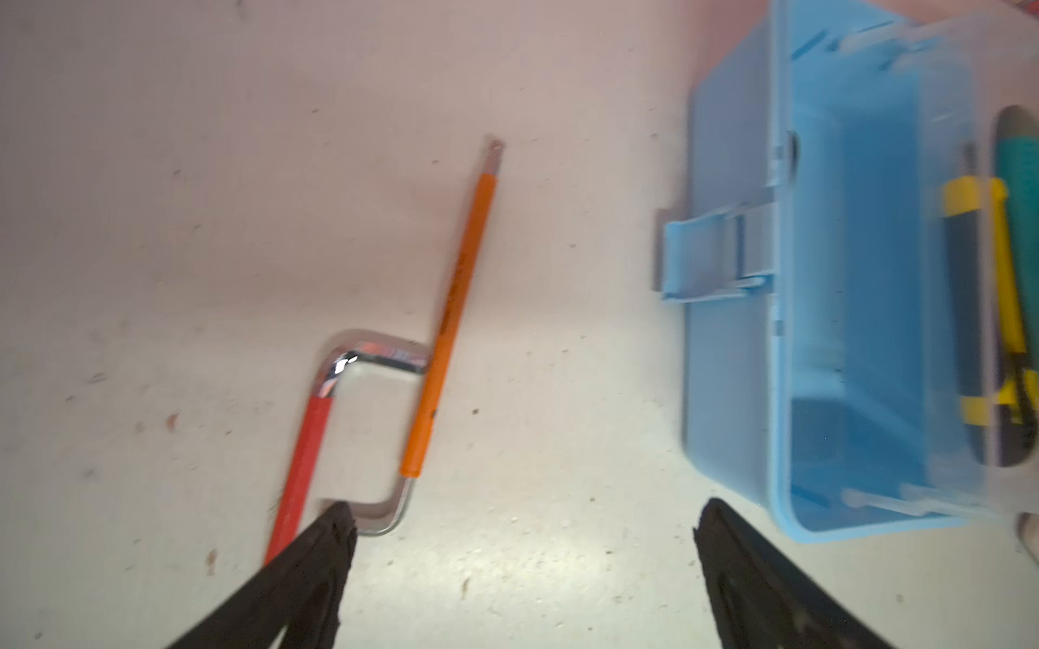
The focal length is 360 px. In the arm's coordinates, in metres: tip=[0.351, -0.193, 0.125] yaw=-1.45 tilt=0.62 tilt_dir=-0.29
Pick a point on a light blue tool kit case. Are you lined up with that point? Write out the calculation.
Light blue tool kit case: pixel (726, 336)
Spot straight below the gripper: (463, 436)
Offset right in the image ≈ 0.140 m
Offset up in the image ≈ 0.050 m
Image right, in the arm's axes = (cos(yaw), sin(yaw)) = (cos(-1.45), sin(-1.45)) = (0.121, -0.993)
Image up, in the arm's axes = (-sin(yaw), cos(yaw)) = (0.993, 0.121)
Move = offset right · image right + offset up · image up = 0.140 · (0.121, -0.993) + 0.050 · (0.993, 0.121) = (0.067, -0.133) m
Target = tip + move = (0.351, -0.193) + (0.067, -0.133) = (0.418, -0.326) m
Length of the move = √(0.067² + (-0.133)²) = 0.149 m
Lined up (within 0.02 m)? 0.149 ≥ 0.02, so no
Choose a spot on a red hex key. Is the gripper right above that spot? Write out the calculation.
Red hex key: pixel (304, 455)
Spot straight below the gripper: (463, 436)
Offset right in the image ≈ -0.077 m
Offset up in the image ≈ -0.003 m
Image right, in the arm's axes = (cos(yaw), sin(yaw)) = (cos(-1.45), sin(-1.45)) = (0.121, -0.993)
Image up, in the arm's axes = (-sin(yaw), cos(yaw)) = (0.993, 0.121)
Move = offset right · image right + offset up · image up = -0.077 · (0.121, -0.993) + (-0.003) · (0.993, 0.121) = (-0.012, 0.076) m
Target = tip + move = (0.351, -0.193) + (-0.012, 0.076) = (0.339, -0.117) m
Length of the move = √((-0.012)² + 0.076²) = 0.077 m
Lined up (within 0.02 m)? 0.077 ≥ 0.02, so no
